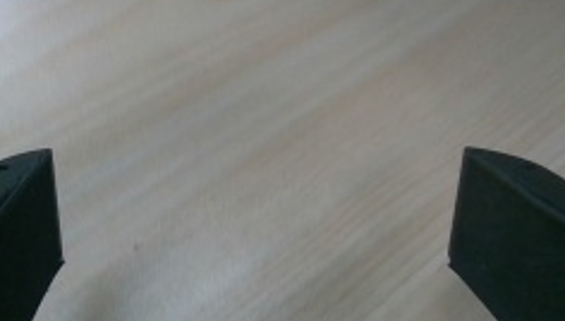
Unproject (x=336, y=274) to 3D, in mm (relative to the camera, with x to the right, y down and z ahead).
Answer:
(12, 27, 128)

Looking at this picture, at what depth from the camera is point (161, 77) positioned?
15.1 cm

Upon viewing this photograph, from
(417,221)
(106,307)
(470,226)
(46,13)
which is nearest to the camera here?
(470,226)

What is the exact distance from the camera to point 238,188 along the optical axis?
5.36 inches

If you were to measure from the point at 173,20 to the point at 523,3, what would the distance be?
0.388 feet

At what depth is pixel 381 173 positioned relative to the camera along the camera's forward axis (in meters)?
0.14

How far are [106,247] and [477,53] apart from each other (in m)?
0.13

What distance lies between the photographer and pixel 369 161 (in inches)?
5.72

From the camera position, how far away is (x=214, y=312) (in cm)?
11.9

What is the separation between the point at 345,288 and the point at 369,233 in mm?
16

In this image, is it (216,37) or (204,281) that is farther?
(216,37)

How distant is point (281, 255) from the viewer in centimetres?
12.8

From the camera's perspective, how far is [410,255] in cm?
13.3

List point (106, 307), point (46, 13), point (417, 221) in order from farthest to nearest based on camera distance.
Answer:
point (46, 13) → point (417, 221) → point (106, 307)

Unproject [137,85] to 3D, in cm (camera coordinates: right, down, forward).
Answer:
(-4.3, -2.2, 14.9)

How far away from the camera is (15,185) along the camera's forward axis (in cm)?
7.4

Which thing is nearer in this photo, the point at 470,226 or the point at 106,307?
the point at 470,226

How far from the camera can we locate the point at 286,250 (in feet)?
0.42

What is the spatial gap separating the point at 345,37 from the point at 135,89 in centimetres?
6.9

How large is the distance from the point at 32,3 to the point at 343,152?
0.11 m

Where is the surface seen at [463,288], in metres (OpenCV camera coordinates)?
(0.042, 0.030, 0.130)

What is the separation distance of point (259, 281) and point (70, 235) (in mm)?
48

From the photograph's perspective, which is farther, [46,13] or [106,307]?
[46,13]
